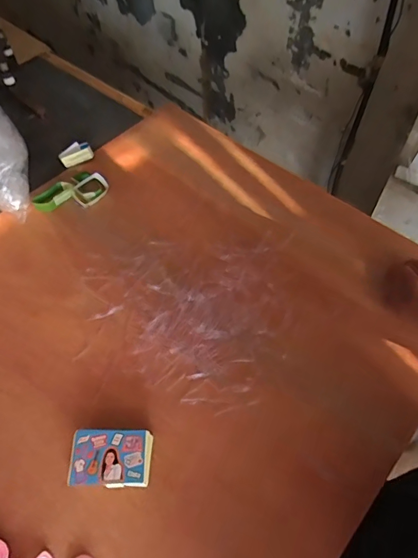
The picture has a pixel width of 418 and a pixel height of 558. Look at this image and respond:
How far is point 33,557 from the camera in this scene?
47.1 centimetres

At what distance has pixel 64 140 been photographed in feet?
3.016

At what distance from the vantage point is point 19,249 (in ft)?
2.390

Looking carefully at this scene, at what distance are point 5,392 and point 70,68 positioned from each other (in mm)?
954

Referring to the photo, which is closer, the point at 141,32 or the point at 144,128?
the point at 144,128

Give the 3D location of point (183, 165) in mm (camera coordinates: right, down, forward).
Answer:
(-55, -241, 851)

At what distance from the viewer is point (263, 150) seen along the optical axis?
1.611 metres

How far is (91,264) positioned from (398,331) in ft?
1.713

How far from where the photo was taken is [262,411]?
55.8 cm

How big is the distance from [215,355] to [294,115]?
99.9cm

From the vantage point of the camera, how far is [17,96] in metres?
0.895

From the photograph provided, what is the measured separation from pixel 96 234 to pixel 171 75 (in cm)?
125.6

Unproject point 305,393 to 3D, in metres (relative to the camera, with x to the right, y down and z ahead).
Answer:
(0.138, 0.164, 0.570)

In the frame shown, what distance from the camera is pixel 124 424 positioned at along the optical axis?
555mm

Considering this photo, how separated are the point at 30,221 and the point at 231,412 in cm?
52.4

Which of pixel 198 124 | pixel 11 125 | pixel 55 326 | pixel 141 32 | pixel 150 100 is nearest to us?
pixel 55 326

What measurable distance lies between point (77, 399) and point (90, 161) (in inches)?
20.69

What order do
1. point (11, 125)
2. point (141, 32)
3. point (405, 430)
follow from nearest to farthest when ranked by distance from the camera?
1. point (405, 430)
2. point (11, 125)
3. point (141, 32)

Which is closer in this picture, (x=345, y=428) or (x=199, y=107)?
(x=345, y=428)

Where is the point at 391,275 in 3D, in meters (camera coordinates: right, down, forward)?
(0.296, -0.006, 0.647)

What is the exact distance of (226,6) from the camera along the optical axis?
1272mm

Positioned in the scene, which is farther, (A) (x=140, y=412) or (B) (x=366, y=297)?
(B) (x=366, y=297)

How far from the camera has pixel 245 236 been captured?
731mm
